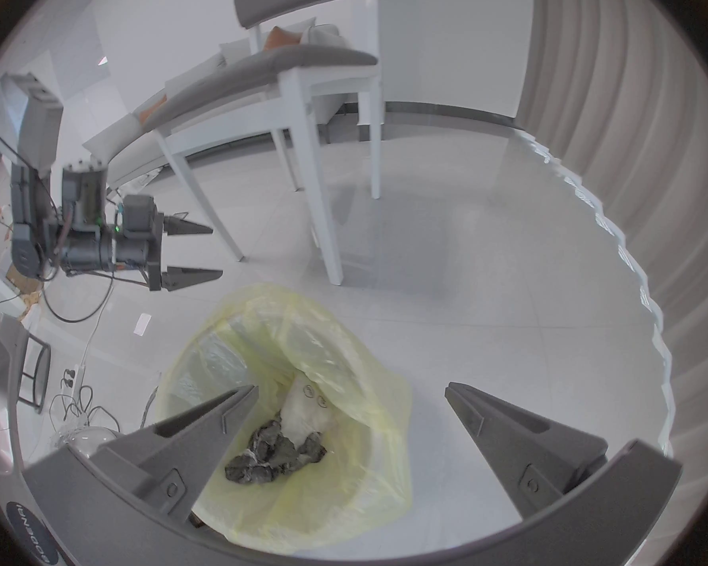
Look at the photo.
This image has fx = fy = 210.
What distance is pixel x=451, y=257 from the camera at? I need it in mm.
Roughly 565 mm from the viewpoint.

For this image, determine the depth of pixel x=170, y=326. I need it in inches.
About 19.0 in from the camera.

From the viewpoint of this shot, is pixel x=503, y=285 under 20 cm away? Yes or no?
No

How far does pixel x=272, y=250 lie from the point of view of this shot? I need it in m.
Maybe 0.622 m.

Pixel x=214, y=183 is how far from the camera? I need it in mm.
972 mm, roughly.

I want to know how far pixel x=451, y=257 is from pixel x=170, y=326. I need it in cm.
It's about 86.5 cm.

